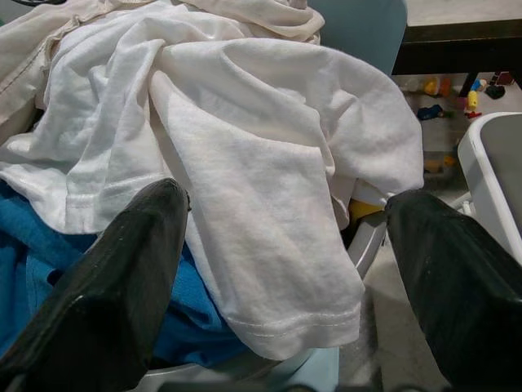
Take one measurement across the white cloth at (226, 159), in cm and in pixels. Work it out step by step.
Real span: about 15.7 cm
Edges: (53, 59), (336, 223)
Span in pixels = sqrt((336 - 53)^2 + (223 - 59)^2) = 327 px
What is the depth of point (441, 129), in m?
1.084
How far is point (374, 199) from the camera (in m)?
0.171
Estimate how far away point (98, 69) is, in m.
0.140
